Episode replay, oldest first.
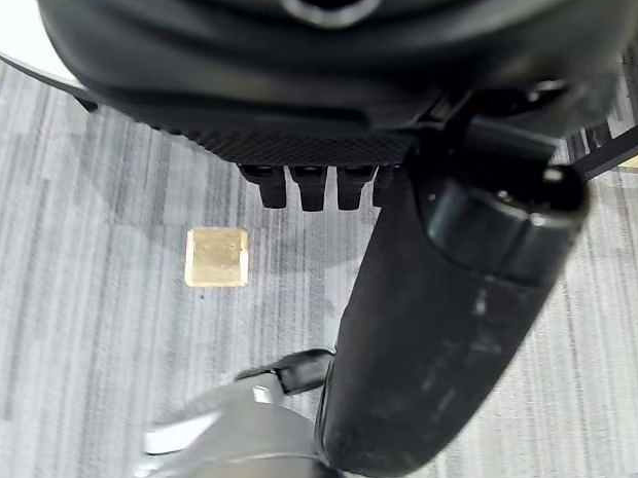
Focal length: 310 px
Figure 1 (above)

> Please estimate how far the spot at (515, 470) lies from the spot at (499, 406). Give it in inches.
approx. 4.5 inches
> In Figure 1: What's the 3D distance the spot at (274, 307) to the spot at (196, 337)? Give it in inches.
approx. 6.1 inches
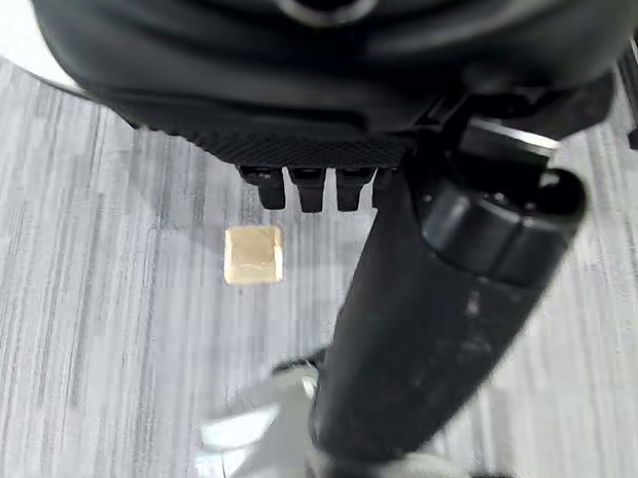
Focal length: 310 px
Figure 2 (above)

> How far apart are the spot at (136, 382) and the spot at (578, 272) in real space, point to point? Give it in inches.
approx. 35.1 inches
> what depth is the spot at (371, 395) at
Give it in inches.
approx. 3.0 inches
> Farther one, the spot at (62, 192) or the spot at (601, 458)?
the spot at (62, 192)
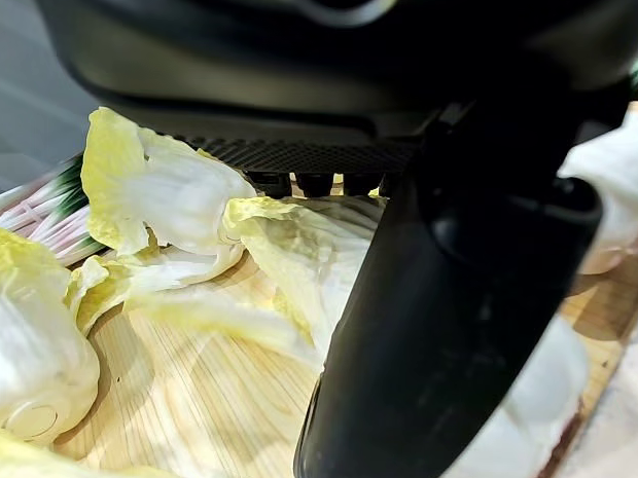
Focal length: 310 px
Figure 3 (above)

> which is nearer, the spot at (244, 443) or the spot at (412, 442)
the spot at (412, 442)
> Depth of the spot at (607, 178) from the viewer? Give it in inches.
approx. 4.5 inches
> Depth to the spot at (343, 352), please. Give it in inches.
approx. 2.5 inches
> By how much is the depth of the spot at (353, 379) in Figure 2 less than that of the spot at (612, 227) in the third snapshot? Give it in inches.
1.4 inches
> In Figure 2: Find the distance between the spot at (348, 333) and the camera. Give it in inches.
approx. 3.0 inches
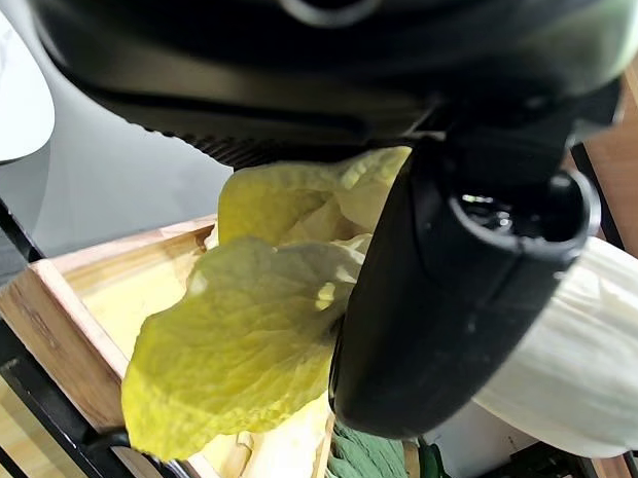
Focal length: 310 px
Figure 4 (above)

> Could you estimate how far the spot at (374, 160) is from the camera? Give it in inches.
approx. 3.1 inches
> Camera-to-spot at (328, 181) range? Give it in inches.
approx. 3.3 inches
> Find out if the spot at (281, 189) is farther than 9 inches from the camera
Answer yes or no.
no
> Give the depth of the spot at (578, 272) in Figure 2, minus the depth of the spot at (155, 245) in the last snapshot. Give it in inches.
7.4 inches
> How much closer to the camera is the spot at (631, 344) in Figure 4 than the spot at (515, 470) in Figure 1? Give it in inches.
19.1 inches
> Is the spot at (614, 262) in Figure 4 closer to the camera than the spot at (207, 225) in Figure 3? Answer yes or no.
yes
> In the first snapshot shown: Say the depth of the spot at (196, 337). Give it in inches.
approx. 23.9 inches
